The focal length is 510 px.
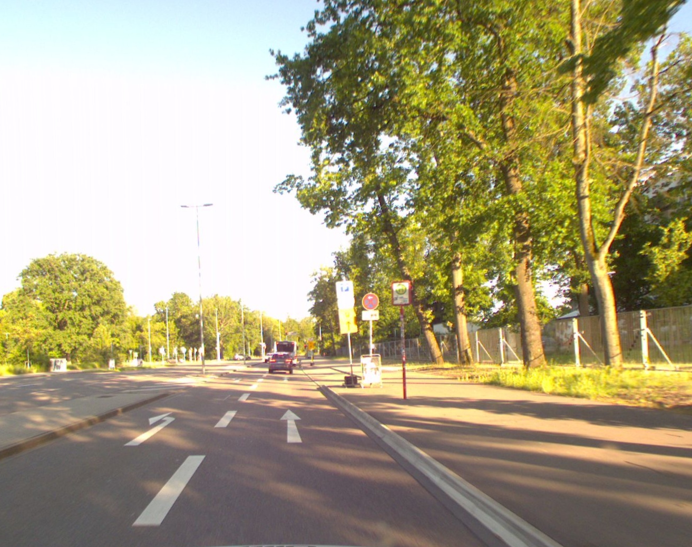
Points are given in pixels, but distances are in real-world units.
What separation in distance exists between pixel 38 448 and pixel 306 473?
462cm

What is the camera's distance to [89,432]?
8754 mm

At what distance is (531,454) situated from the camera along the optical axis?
624 centimetres

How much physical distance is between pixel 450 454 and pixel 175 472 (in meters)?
3.42

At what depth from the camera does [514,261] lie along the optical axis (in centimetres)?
1896

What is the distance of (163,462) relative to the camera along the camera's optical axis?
641 cm

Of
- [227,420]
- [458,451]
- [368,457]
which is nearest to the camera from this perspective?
[458,451]

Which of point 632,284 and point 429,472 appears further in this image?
point 632,284

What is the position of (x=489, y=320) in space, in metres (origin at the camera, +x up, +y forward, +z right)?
(-3.37, 36.48, 9.37)

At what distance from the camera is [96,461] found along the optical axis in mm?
6338

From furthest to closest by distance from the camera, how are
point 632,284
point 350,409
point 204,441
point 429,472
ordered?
1. point 632,284
2. point 350,409
3. point 204,441
4. point 429,472

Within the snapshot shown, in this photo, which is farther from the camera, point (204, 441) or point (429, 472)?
point (204, 441)

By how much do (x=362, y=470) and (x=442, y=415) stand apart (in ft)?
12.9

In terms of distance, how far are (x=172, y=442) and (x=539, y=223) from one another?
14.7 metres

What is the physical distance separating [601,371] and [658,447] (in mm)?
7979

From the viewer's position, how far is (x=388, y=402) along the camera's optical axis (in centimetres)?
1244

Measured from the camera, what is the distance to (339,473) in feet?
19.8

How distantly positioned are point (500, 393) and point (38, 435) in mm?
10587

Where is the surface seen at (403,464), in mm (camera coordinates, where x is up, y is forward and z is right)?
(-2434, 6491, 719)

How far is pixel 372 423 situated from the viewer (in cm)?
979

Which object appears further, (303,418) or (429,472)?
(303,418)

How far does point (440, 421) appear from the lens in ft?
29.9

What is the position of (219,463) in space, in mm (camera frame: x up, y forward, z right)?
(-2474, 6331, -1690)
